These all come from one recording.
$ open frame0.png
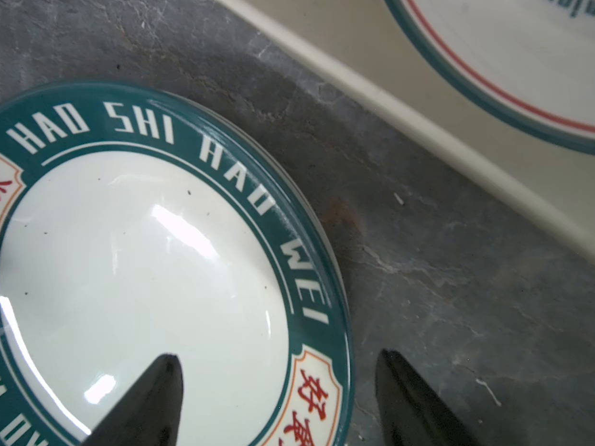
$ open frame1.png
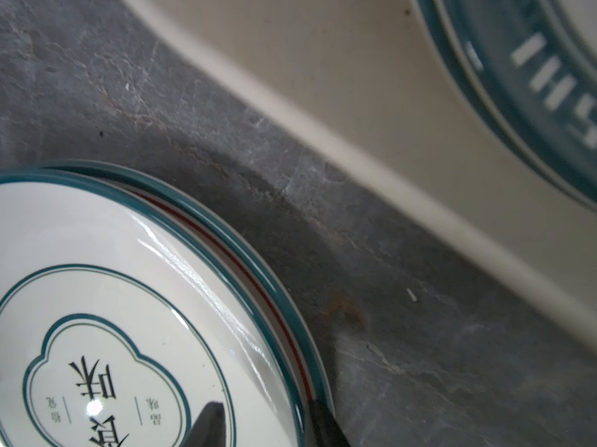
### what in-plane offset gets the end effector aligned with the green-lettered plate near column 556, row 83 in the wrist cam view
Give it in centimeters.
Shift 6.7 cm to the right and 9.0 cm up.

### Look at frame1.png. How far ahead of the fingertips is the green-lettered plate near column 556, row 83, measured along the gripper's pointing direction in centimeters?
The green-lettered plate near column 556, row 83 is 1.1 cm ahead.

